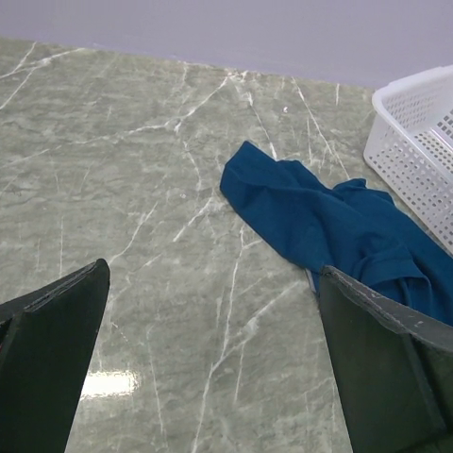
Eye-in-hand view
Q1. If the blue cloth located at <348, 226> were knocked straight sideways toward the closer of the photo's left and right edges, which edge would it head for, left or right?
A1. Right

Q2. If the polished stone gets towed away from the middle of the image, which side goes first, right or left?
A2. Left

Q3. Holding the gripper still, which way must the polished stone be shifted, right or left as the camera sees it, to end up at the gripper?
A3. Right

